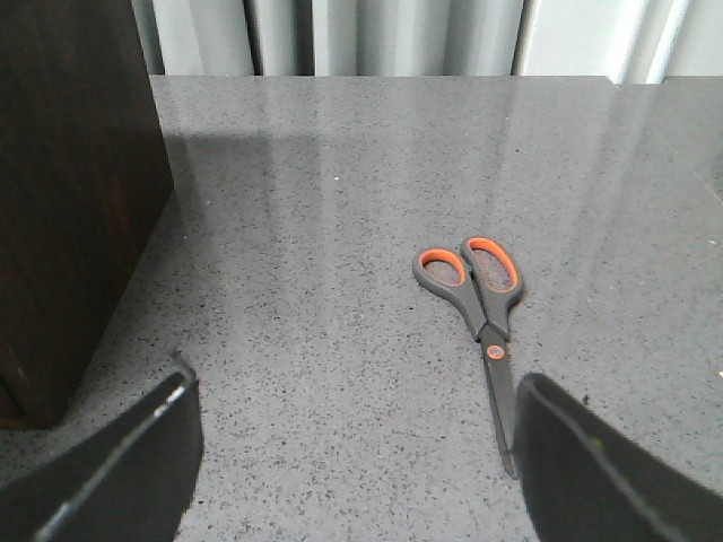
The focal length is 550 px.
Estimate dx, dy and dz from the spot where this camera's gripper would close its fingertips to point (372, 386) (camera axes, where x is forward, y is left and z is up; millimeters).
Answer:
(223, -3, -47)

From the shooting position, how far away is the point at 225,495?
0.288m

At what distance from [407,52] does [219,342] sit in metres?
0.481

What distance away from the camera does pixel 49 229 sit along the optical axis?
0.297 meters

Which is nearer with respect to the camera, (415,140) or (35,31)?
(35,31)

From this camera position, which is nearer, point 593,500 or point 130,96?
point 593,500

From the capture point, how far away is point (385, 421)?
32.2cm

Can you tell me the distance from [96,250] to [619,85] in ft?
2.062

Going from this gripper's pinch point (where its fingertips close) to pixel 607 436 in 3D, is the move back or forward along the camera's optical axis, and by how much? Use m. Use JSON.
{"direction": "back", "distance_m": 0.029}

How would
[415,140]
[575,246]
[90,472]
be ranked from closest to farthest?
1. [90,472]
2. [575,246]
3. [415,140]

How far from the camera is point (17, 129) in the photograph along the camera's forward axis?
0.267 m

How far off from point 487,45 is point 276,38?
26.3 cm

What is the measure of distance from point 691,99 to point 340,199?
1.526 ft

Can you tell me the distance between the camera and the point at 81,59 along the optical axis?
32.6cm

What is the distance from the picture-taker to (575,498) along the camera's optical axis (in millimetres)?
89

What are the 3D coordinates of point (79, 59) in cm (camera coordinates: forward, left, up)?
(32.3, 16.5, 11.6)

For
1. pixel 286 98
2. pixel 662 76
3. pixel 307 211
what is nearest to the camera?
pixel 307 211

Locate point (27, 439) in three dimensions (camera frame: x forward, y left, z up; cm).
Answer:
(30.9, 18.7, -10.0)

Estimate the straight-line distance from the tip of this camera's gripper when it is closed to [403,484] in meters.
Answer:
0.198

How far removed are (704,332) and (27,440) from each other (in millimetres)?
425

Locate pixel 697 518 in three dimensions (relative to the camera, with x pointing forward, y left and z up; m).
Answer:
(0.067, -0.040, -0.031)

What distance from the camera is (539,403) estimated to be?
10.2 cm

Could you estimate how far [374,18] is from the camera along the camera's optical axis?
0.685m

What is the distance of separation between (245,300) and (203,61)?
0.416 meters

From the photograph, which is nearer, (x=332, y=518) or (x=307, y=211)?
(x=332, y=518)

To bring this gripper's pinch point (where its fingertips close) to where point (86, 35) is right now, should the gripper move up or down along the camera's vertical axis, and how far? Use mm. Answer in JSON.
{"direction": "up", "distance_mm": 165}

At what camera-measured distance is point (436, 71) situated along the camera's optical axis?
723mm
